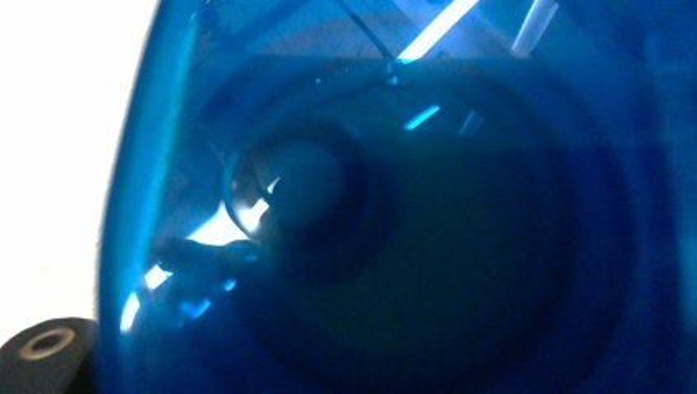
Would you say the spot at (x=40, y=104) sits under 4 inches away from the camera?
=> No.
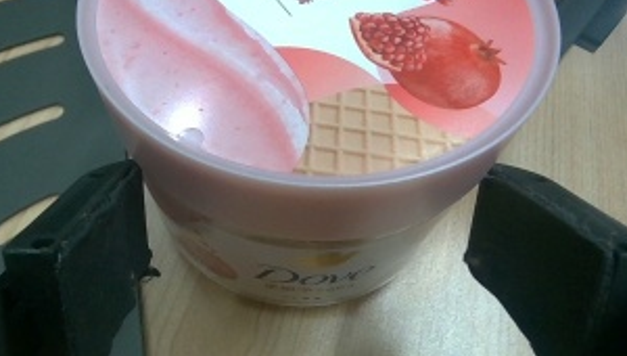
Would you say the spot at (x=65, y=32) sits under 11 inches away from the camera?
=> Yes.
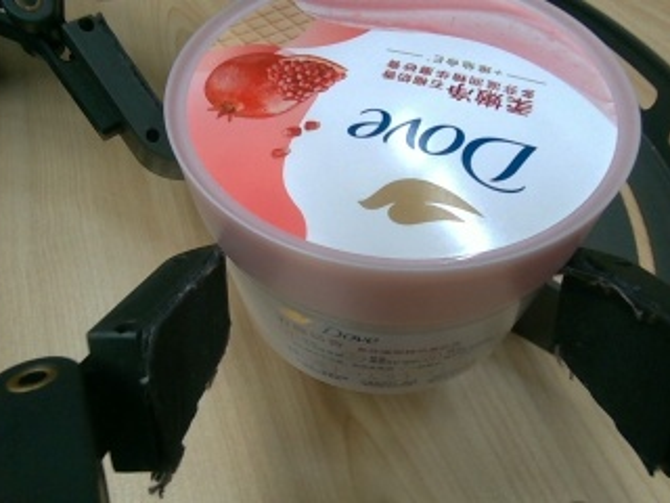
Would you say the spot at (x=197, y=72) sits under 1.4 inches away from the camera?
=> No.
